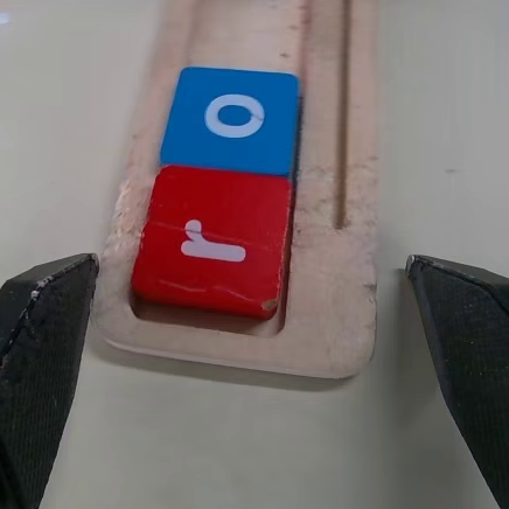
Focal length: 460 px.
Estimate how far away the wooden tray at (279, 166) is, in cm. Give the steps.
Real span ≈ 5.9 cm
Edges: (126, 165), (376, 167)
Apparent span = √((376 − 126)² + (167 − 165)²) = 250 px
Depth = focal length × real span / apparent span = 460 × 5.9 / 250 = 10.9 cm
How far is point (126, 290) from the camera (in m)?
0.10
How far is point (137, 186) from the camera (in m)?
0.11
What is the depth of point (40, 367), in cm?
7.2
